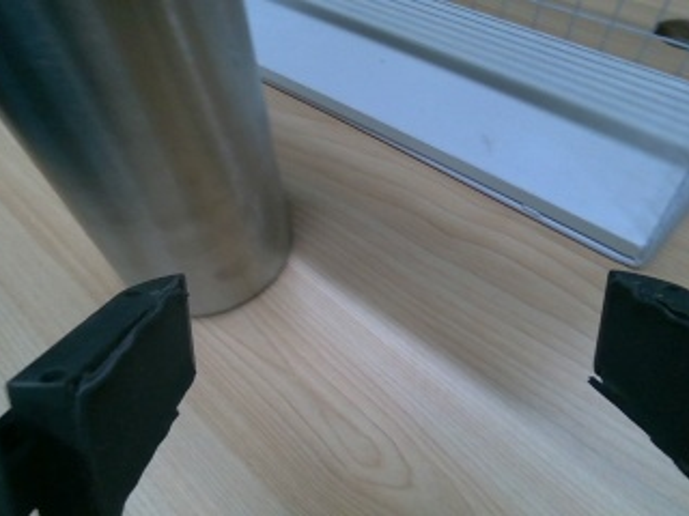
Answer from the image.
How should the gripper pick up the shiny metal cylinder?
Grip it firmly around its sides and keep it upright, since the smooth metal may slip.
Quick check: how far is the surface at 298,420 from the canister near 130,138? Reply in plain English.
Roughly 4.8 inches.
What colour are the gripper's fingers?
Black
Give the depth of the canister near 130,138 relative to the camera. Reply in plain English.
It's 5.5 inches away.
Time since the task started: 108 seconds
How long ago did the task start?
108 seconds ago
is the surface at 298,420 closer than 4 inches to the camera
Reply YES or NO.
NO
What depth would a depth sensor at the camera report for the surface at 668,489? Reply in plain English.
I'd say 6.6 inches.
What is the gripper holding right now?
Nothing
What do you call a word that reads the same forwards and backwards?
A palindrome
